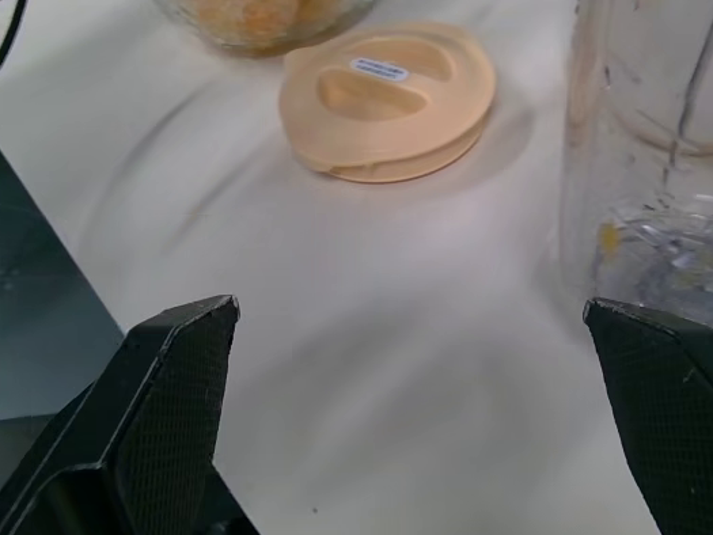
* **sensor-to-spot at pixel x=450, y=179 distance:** 28.7 cm
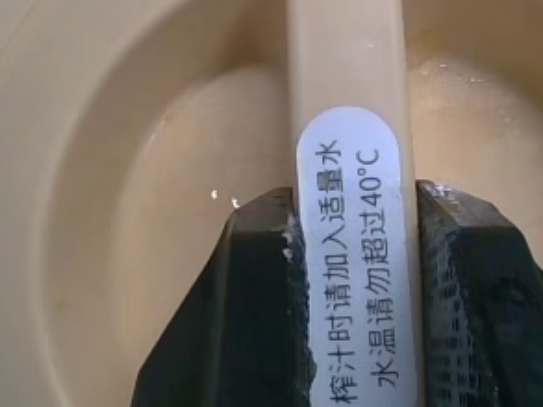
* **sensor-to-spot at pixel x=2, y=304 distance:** 10.1 cm
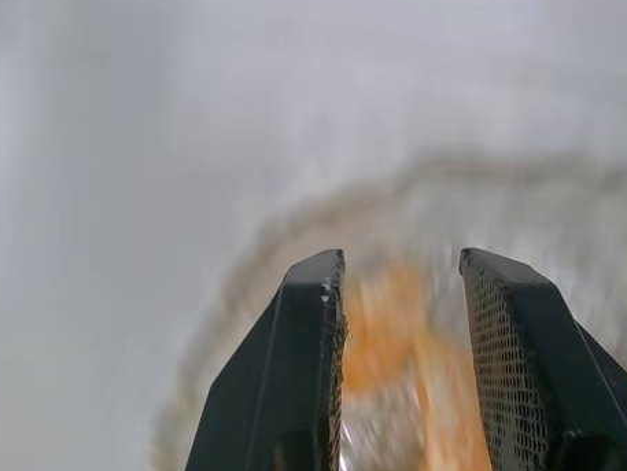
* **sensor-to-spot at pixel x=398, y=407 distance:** 19.2 cm
